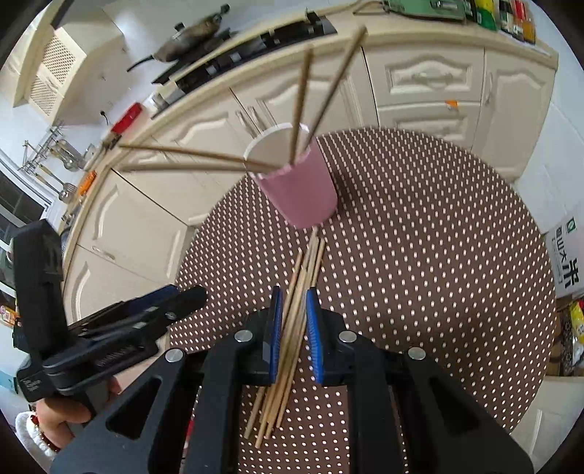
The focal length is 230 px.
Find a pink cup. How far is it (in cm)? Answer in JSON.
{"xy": [303, 191], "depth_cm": 23.2}
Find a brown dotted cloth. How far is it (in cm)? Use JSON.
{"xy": [437, 260], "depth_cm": 21.0}
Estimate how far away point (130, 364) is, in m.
0.09
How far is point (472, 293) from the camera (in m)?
0.18
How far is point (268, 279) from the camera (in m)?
0.28
